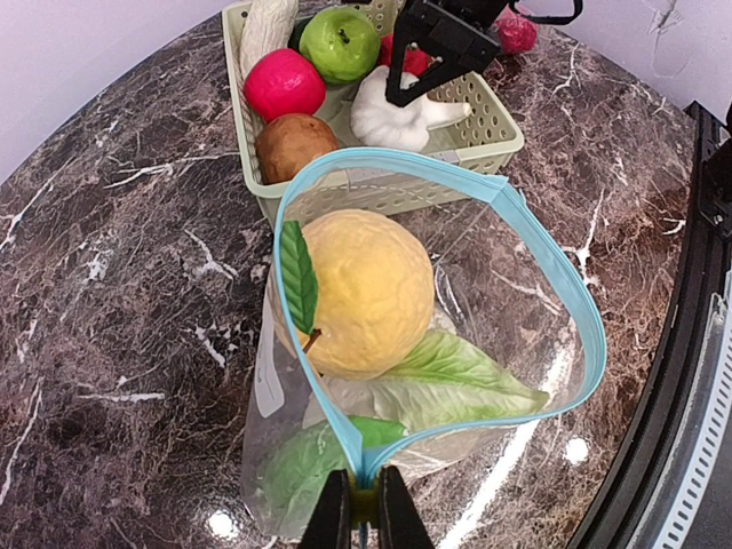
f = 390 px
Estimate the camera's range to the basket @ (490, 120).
Around 299 millimetres.
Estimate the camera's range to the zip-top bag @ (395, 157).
Around 160 millimetres.
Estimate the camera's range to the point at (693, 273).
Around 319 millimetres.
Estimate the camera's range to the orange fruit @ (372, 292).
Around 146 millimetres.
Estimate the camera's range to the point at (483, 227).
Around 332 millimetres.
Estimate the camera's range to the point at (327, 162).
Around 154 millimetres.
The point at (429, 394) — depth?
Around 167 millimetres.
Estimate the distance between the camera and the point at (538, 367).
Around 280 millimetres.
